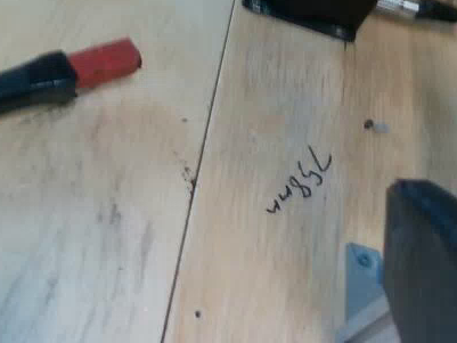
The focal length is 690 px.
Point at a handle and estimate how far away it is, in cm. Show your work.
Position in the image: (46, 80)
Edge pixels: (11, 68), (24, 106)
Span in pixels = sqrt((24 - 11)**2 + (106 - 68)**2) = 40 px
True span ~ 2.5 cm
Distance = focal length * true span / span in pixels = 690 * 2.5 / 40 = 43.1 cm
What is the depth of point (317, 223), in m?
0.435
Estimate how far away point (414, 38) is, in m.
0.574
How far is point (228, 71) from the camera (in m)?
0.499
